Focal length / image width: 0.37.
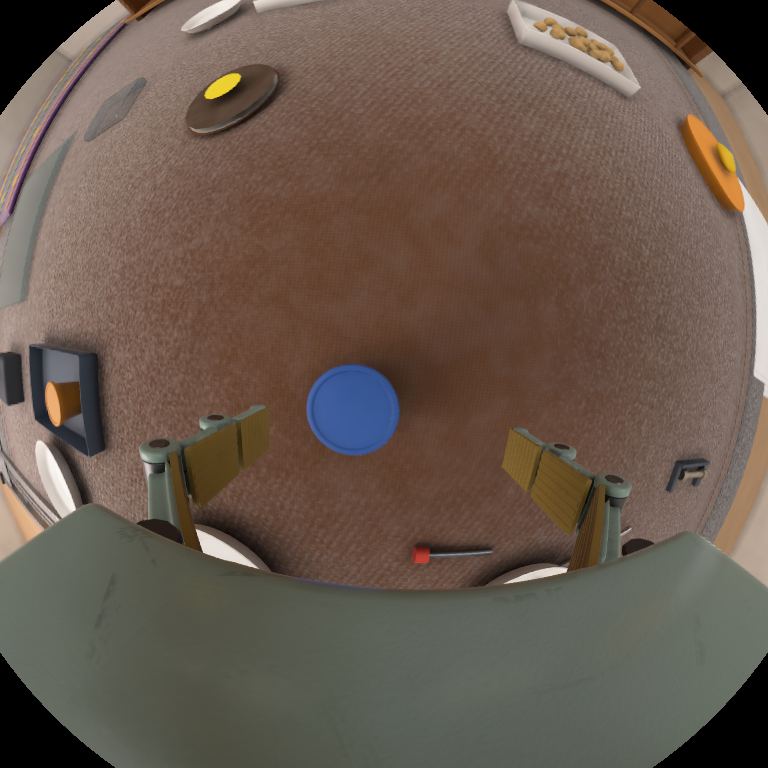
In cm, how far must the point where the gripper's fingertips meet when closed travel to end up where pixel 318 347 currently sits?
18.0

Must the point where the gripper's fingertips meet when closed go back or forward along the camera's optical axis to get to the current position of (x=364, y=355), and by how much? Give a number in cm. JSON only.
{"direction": "forward", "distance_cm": 13.6}

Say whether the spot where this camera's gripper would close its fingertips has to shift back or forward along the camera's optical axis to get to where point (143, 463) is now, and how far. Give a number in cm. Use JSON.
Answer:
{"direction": "back", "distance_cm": 10.7}

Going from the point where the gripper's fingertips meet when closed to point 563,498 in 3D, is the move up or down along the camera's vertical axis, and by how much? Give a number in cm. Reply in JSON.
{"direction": "down", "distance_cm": 2.0}

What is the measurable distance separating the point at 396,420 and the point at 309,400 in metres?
0.084

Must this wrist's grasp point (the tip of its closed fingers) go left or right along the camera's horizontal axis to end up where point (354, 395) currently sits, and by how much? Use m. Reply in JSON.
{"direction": "left", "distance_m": 0.031}

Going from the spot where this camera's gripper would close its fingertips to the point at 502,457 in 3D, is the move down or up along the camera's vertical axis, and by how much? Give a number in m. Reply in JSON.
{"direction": "down", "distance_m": 0.059}

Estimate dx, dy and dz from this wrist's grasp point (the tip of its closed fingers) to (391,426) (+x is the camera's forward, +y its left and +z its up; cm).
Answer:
(6.6, -0.3, 0.0)

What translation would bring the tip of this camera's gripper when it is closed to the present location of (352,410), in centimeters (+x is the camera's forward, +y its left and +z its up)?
(6.6, 3.3, 1.5)

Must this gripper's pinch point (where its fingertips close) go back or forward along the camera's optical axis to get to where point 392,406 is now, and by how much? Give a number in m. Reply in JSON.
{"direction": "forward", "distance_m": 0.064}

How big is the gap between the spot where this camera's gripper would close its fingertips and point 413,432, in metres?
0.155

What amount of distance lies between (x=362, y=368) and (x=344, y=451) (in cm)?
8.3

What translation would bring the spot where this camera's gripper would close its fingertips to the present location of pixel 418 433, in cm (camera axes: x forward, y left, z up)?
(15.0, -3.9, -2.2)

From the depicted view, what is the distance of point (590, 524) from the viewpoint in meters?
0.074

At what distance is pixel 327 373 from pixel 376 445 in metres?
0.082

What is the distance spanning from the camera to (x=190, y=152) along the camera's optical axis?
281 mm

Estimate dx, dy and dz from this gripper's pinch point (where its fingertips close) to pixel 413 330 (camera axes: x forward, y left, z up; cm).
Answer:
(13.1, -3.1, 10.3)

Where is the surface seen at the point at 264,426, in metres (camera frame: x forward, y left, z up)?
(0.184, 0.084, -0.030)

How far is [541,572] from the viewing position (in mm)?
374

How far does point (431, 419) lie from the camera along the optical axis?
343 millimetres
